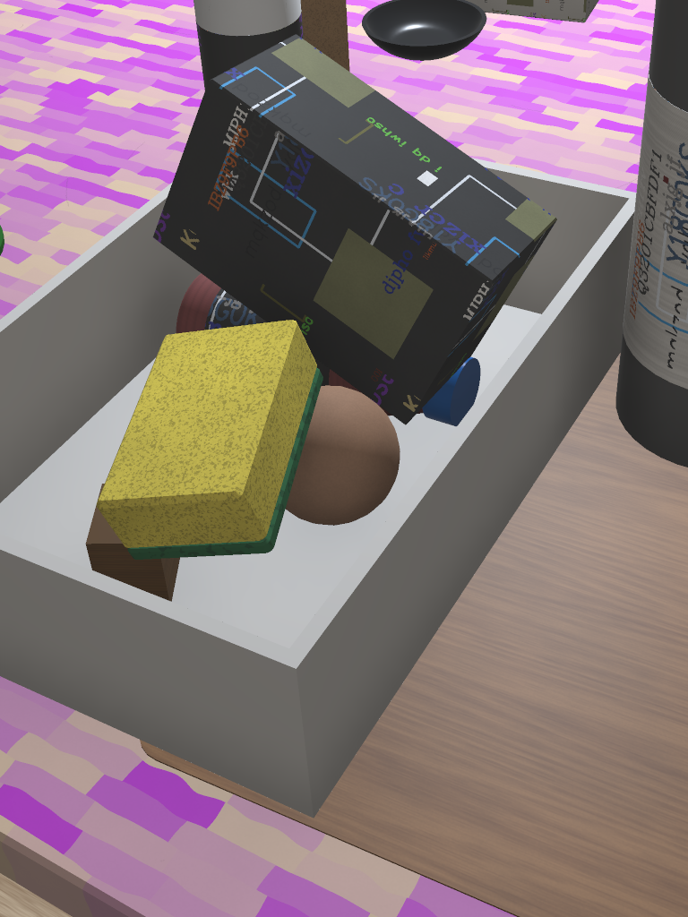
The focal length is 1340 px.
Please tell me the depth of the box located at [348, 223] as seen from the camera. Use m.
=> 0.484 m.
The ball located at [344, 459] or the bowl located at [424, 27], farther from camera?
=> The bowl.
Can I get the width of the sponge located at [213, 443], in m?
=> 0.063 m.
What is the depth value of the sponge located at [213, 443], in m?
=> 0.465 m.
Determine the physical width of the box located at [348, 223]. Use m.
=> 0.097 m.
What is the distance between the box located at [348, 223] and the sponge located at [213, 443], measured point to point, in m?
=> 0.095 m.
